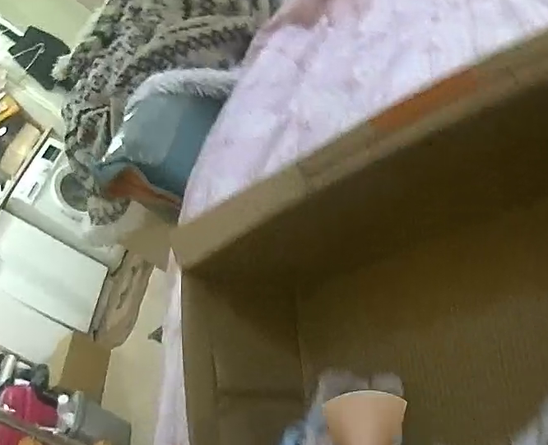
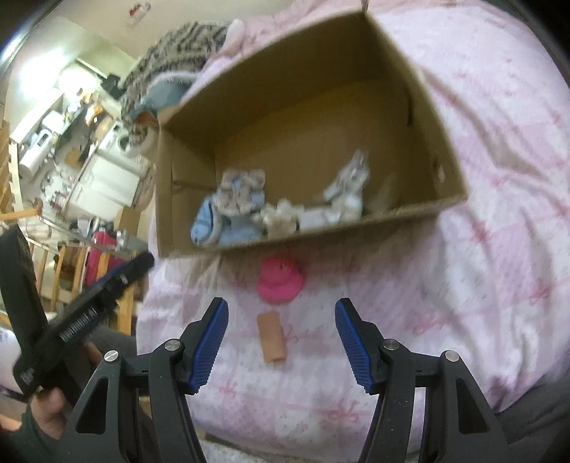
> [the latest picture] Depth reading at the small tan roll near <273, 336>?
About 8.0 inches.
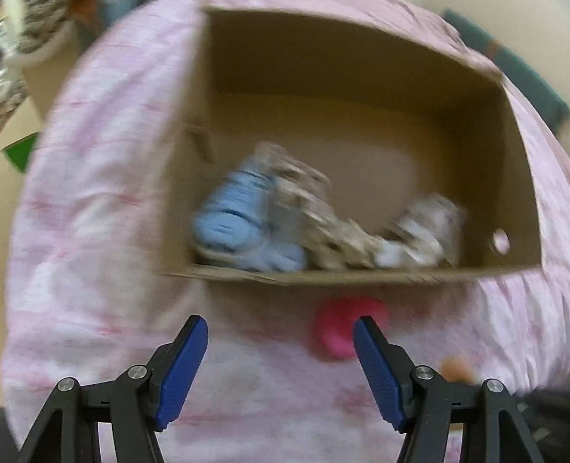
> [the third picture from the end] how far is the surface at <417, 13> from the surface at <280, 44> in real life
About 9.3 inches.
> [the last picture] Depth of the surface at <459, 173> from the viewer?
About 9.9 inches.
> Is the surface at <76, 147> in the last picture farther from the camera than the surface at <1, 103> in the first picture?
No.
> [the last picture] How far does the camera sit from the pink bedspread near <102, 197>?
About 8.3 inches.
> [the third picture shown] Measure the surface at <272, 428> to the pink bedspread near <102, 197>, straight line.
About 9.6 inches.
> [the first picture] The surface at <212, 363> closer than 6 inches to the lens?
No.
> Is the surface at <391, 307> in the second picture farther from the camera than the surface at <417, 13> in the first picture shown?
No.
